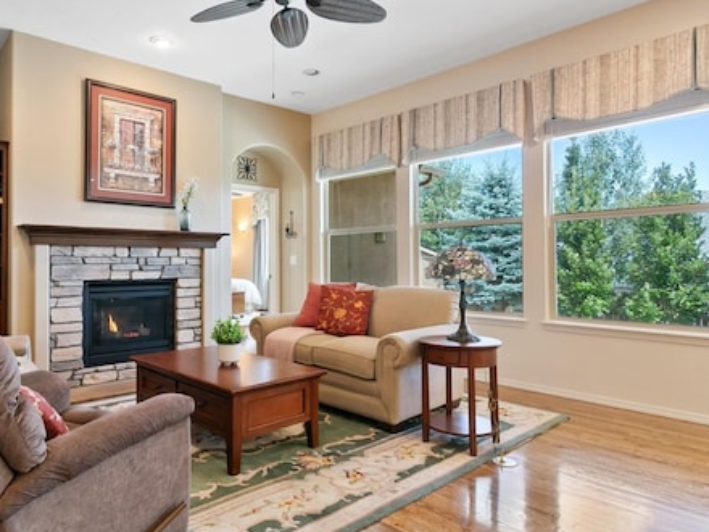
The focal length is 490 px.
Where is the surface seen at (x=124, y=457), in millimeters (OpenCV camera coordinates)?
(-711, 592, 1427)

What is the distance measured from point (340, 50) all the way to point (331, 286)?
2102mm

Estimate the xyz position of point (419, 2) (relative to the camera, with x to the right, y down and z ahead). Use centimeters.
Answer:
(45, -190, 369)

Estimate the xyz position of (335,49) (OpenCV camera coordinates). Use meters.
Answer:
(-0.18, -1.91, 4.40)

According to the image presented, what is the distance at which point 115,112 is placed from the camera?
14.2 feet

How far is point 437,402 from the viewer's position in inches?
135

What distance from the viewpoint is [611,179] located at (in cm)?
417

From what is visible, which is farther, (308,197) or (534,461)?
(308,197)

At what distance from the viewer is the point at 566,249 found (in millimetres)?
4388

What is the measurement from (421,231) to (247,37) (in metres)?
2.58

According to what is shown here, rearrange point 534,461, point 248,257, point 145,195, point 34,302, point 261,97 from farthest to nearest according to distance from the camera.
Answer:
1. point 248,257
2. point 261,97
3. point 145,195
4. point 34,302
5. point 534,461

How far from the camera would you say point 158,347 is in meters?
4.64

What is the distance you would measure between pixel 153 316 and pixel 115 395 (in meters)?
0.95

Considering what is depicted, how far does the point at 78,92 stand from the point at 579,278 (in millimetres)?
4579

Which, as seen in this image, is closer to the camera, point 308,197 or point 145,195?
point 145,195

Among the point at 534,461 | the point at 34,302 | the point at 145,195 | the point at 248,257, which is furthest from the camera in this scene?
the point at 248,257

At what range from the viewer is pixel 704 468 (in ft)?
9.40

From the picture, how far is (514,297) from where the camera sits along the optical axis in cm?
469

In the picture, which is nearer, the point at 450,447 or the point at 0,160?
the point at 450,447

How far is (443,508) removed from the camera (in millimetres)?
2261

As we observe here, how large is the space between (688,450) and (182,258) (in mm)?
4178

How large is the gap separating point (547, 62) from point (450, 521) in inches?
149

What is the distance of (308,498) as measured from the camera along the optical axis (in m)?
2.23
